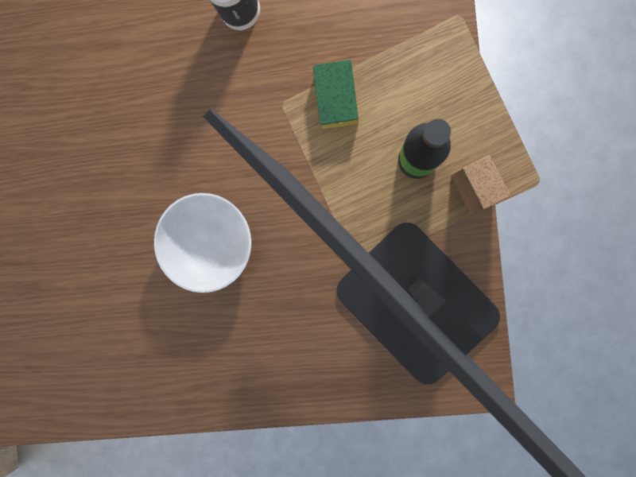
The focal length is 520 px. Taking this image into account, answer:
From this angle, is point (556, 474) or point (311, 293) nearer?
point (556, 474)

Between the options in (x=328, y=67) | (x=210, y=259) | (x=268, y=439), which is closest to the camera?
(x=328, y=67)

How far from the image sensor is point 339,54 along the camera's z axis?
2.708 ft

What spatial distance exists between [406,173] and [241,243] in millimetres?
284

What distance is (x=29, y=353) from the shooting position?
2.890 feet

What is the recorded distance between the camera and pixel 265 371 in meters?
0.844

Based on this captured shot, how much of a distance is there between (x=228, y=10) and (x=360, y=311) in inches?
19.60

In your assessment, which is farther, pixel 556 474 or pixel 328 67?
pixel 328 67

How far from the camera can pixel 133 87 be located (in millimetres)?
857

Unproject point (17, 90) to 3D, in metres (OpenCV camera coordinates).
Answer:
(-0.511, -0.252, 0.876)

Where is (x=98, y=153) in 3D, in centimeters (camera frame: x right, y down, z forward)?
(-36.8, -14.2, 86.4)

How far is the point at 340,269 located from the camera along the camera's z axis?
2.724 ft

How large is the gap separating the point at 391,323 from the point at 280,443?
3.581 feet

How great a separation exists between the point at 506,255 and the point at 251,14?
117.1cm

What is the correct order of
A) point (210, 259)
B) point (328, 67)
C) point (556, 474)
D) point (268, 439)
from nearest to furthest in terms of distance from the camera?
point (556, 474), point (328, 67), point (210, 259), point (268, 439)

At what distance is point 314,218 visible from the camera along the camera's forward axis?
351 mm

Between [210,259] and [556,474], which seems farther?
[210,259]

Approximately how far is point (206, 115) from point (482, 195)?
46.8 cm

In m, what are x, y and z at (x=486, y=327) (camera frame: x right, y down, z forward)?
(0.261, 0.139, 0.801)

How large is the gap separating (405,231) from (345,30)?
1.099 feet

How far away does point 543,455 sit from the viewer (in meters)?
0.340

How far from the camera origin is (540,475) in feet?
5.412

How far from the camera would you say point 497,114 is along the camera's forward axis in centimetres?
80.4
